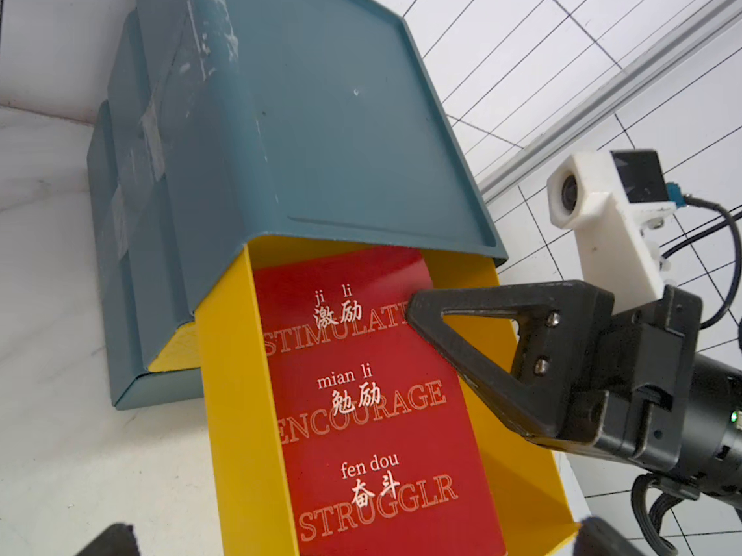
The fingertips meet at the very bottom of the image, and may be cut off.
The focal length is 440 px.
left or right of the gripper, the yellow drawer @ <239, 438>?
left
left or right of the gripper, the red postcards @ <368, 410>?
right
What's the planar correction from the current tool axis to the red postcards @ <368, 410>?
right by 1.2 cm, then down by 4.9 cm
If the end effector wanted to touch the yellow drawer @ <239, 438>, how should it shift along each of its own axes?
left by 3.9 cm, then down by 3.6 cm, then forward by 6.3 cm
